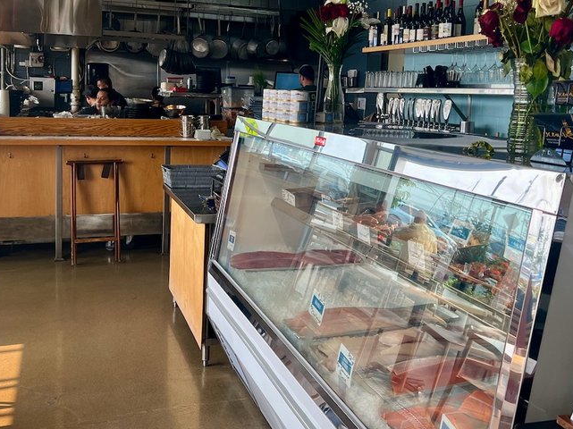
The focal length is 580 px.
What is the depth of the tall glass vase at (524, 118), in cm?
163.4
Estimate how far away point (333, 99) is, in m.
2.76
